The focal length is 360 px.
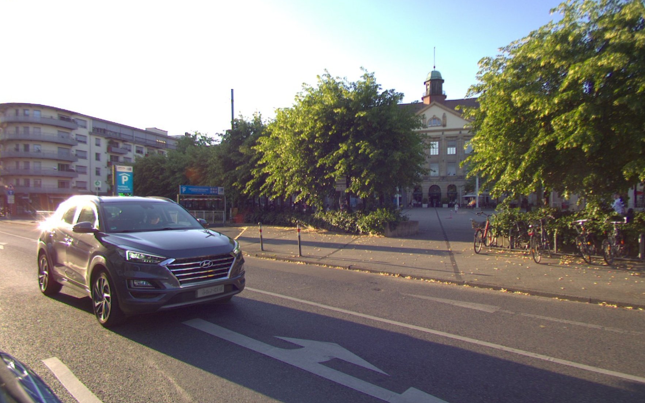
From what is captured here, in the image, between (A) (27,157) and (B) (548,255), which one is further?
(A) (27,157)

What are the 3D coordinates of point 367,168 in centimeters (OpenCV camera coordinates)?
(199, -139, 1600)

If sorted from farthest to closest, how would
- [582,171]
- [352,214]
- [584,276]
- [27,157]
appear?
1. [27,157]
2. [352,214]
3. [582,171]
4. [584,276]

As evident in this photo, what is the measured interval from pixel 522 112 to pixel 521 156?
132 cm

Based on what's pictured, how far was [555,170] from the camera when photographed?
1068cm

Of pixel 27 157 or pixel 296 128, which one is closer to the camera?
pixel 296 128

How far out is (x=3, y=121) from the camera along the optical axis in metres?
59.1

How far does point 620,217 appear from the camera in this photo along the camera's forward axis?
10.1 meters

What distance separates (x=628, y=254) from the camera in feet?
30.4

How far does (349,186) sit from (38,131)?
216ft

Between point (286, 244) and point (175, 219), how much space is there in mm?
8207

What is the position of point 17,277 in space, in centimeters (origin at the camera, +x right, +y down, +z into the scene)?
(-664, 162, 791)

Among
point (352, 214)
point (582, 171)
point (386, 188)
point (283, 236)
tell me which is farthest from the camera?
point (352, 214)

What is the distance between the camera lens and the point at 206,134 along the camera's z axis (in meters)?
67.0

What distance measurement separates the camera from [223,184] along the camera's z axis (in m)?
28.3

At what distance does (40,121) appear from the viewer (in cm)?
6016

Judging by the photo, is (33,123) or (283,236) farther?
(33,123)

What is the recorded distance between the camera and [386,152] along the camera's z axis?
16.4 metres

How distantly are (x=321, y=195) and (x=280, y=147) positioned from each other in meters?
3.36

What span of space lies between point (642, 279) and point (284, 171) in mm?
16830

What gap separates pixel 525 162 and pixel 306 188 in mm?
11398

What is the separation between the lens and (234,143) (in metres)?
28.4

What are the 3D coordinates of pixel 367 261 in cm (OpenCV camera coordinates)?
(124, 159, 990)
